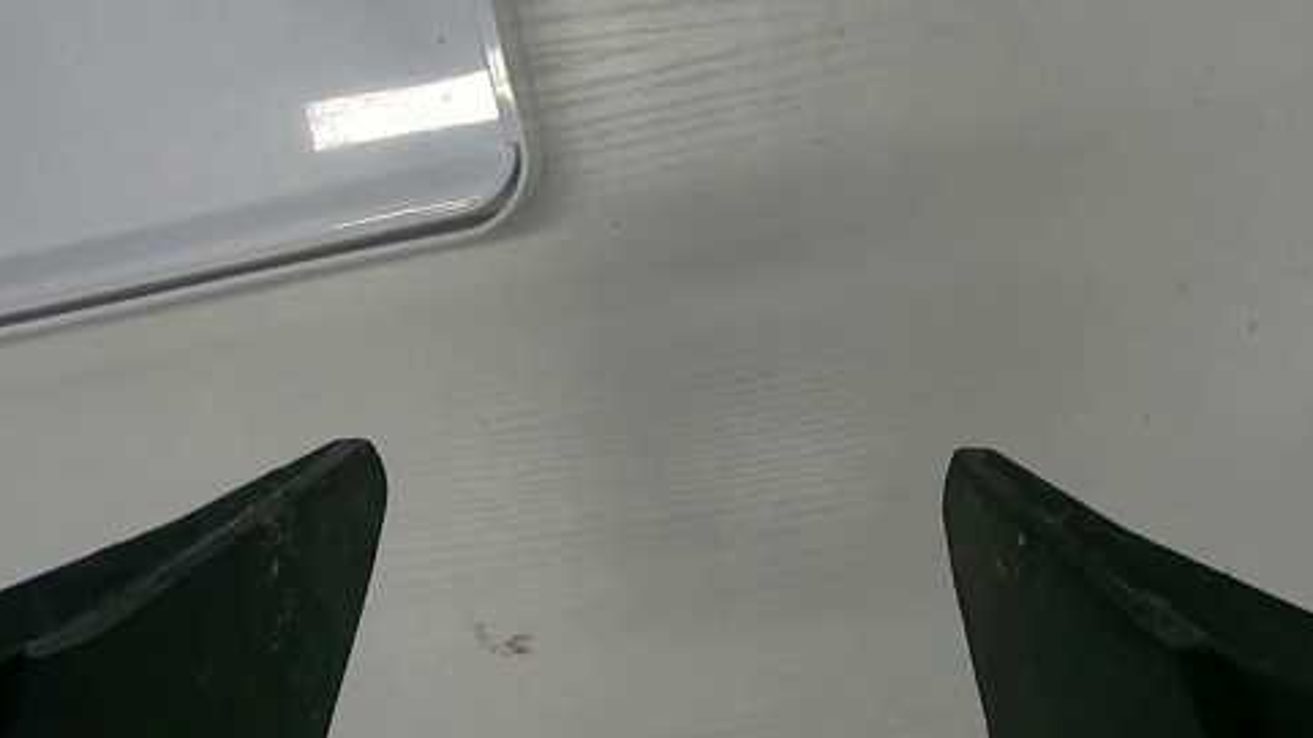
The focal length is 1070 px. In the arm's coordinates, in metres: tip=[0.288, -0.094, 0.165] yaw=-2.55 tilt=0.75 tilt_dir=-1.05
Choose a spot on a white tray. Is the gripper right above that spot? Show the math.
White tray: at (213, 53)
Going straight down, the gripper lands at: (649, 333)
Gap right in the image ≈ -0.113 m
Gap up in the image ≈ 0.075 m
Image right, in the arm's axes = (cos(yaw), sin(yaw)) = (cos(-2.55), sin(-2.55)) = (-0.830, -0.558)
Image up, in the arm's axes = (-sin(yaw), cos(yaw)) = (0.558, -0.830)
Move = gap right × image right + gap up × image up = -0.113 × (-0.830, -0.558) + 0.075 × (0.558, -0.830) = (0.136, 0.001) m
Target = tip + move = (0.288, -0.094) + (0.136, 0.001) = (0.424, -0.093) m
Distance to move = √(0.136² + 0.001²) = 0.136 m
Lined up (within 0.02 m)? 0.136 ≥ 0.02, so no
